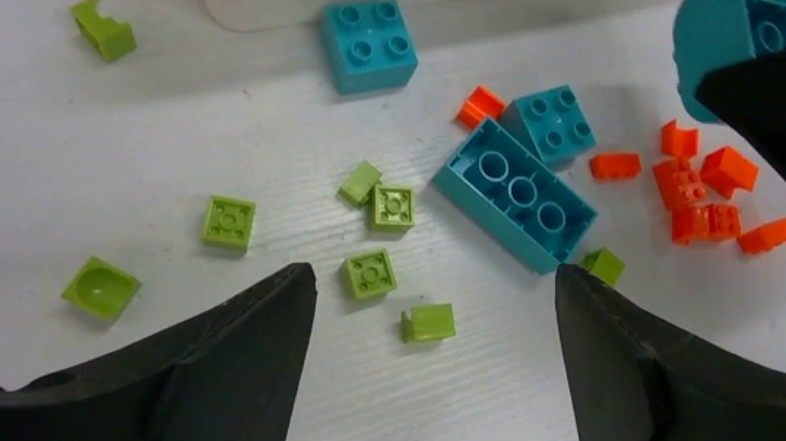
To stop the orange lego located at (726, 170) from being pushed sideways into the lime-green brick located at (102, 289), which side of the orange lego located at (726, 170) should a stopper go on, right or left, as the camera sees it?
Left.
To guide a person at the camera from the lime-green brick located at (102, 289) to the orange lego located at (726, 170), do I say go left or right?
Right.
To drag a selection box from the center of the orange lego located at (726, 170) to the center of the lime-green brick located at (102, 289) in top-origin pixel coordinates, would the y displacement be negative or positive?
Positive.
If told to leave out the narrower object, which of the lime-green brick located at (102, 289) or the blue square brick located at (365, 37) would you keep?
The blue square brick.
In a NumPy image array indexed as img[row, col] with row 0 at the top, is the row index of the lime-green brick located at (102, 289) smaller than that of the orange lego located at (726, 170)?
No.
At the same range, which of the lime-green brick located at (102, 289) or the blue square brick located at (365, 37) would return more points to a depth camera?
The blue square brick.
